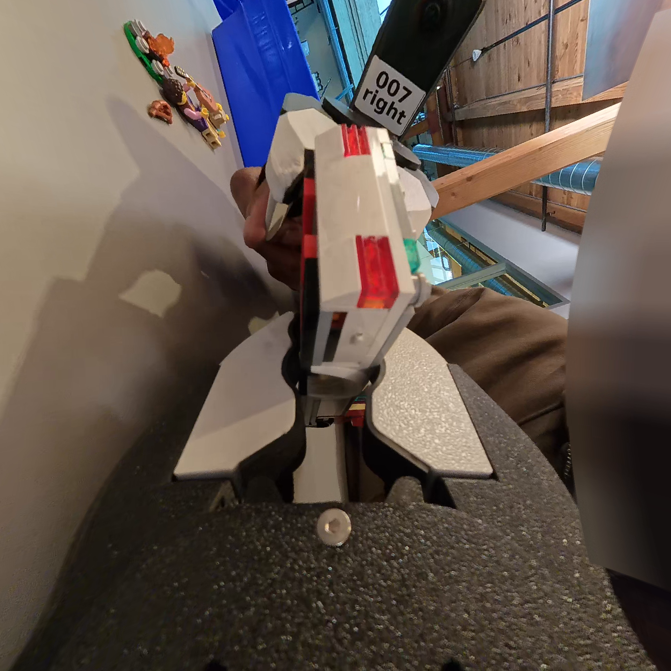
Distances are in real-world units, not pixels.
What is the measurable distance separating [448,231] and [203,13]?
5.100m

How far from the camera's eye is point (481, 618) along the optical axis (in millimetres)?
40

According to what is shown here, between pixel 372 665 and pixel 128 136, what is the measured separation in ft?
0.706

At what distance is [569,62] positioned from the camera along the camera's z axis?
2784 millimetres

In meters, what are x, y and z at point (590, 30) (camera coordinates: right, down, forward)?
(1.291, -1.544, 1.424)

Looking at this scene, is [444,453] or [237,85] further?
[237,85]

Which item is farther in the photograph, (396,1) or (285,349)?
(396,1)

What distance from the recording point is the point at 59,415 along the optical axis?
0.080m

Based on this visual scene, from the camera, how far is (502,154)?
63.79 inches

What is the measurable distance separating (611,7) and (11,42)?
2450 mm

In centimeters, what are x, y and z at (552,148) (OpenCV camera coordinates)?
(117.9, -101.6, 152.8)

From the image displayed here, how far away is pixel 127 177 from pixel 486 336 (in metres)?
0.357

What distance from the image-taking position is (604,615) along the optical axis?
43 millimetres

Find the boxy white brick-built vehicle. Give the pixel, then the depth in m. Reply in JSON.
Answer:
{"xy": [359, 236], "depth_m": 0.063}

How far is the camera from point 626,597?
0.630 ft

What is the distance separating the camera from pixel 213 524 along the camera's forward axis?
0.050 meters

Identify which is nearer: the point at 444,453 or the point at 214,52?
the point at 444,453

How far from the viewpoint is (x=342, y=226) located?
65 millimetres
